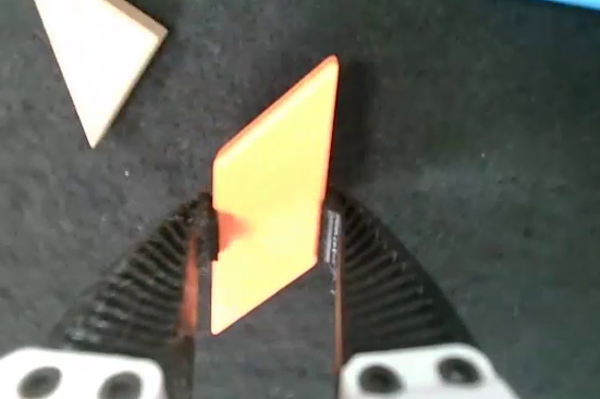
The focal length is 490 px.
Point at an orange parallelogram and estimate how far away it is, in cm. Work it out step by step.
Position in the image: (278, 171)
Edge pixels: (213, 188), (323, 200)
Size in the image = sqrt((323 - 213)^2 + (200 - 188)^2) = 111 px
Real size ≈ 2.8 cm
Distance = focal length * real size / size in the image = 490 * 2.8 / 111 = 12.4 cm
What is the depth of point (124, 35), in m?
0.115
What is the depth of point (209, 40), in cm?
12.0
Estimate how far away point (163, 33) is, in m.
0.117
